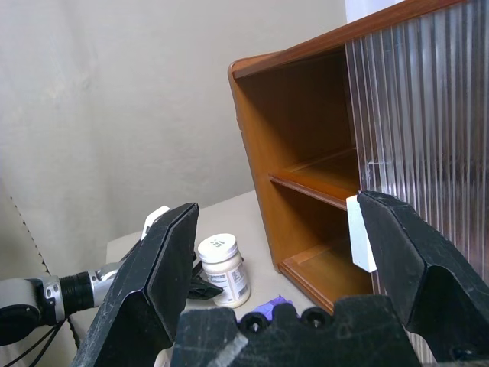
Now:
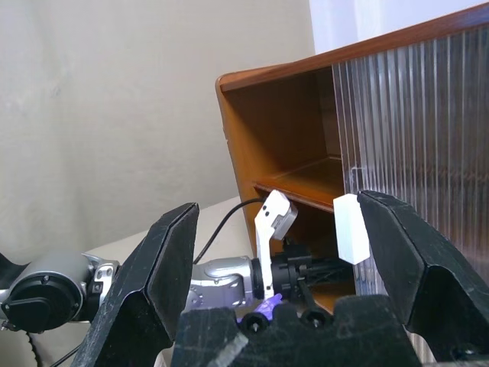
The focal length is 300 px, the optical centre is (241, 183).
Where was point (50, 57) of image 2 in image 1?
[79, 50]
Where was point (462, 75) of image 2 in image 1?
out of view
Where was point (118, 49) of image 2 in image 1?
[144, 39]
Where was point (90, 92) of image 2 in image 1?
[117, 83]
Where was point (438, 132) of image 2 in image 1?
[470, 121]
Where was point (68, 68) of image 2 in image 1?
[96, 60]
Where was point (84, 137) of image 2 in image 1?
[112, 128]
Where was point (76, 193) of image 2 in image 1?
[105, 183]
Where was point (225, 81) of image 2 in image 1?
[237, 67]
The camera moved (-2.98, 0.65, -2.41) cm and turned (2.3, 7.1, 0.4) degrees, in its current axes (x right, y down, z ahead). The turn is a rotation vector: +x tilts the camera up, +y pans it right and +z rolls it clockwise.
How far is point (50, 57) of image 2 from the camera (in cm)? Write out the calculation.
In image 1: (79, 50)
Lens distortion: small
Corrected for the turn = (79, 50) rotated by (-2.3, -7.1, -0.4) degrees = (30, 56)
Parallax in x = 30 − 50 = -20 px
Pixels from centre = 30 − 241 = -211 px
Depth = (focal length × move right − pixels from centre × move ahead) / parallax = (300 × (-2.98) − (-211) × (-2.41)) / (-20) = (-894 − 508.51) / (-20) = -1402.51 / (-20) = 70.1 cm
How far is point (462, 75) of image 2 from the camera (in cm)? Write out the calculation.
In image 1: out of view, so can't triangulate
Estimated depth ≈ 17.7 cm
